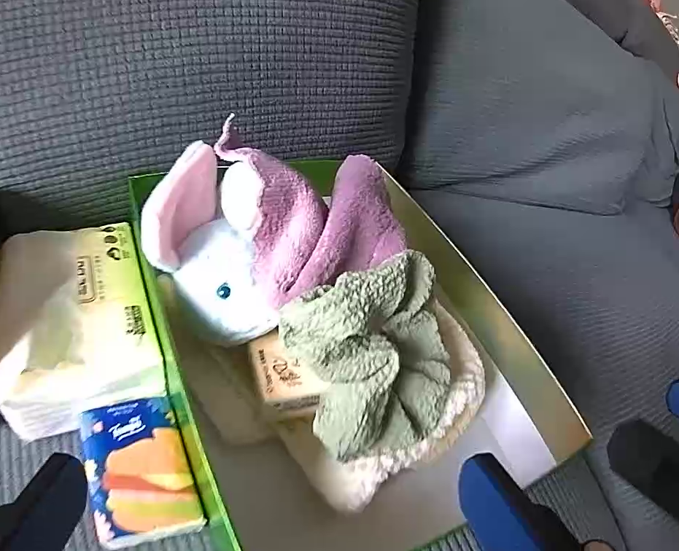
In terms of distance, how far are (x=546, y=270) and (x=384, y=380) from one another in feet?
1.261

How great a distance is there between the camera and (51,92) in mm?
204

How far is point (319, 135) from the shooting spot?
34.4cm

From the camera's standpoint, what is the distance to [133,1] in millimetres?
209

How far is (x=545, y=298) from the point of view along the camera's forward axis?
45.3 cm

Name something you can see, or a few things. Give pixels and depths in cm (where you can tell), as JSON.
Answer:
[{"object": "crumpled green cloth", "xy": [368, 357], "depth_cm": 19.0}, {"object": "purple towel", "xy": [335, 226], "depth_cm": 20.7}, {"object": "pale yellow tissue pack", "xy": [73, 335], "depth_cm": 19.1}, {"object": "green-rimmed box", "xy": [220, 514]}, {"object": "orange-printed tissue pack", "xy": [142, 474], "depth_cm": 17.9}, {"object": "white plush bunny", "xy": [222, 284], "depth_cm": 21.3}]

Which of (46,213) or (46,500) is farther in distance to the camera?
(46,213)

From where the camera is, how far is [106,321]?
0.670ft

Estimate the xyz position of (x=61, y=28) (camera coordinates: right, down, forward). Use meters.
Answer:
(-0.153, -0.153, 0.195)

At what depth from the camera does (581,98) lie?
0.544 metres

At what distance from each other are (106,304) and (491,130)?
0.460 metres

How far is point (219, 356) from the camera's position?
0.729 ft

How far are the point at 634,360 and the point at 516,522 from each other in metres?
0.484

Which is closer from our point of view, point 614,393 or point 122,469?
point 122,469

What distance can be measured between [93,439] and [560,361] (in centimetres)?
39.2

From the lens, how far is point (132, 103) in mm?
236

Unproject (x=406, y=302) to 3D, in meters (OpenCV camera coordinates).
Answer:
(0.031, 0.012, 0.203)

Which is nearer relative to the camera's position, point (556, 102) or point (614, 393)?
point (614, 393)
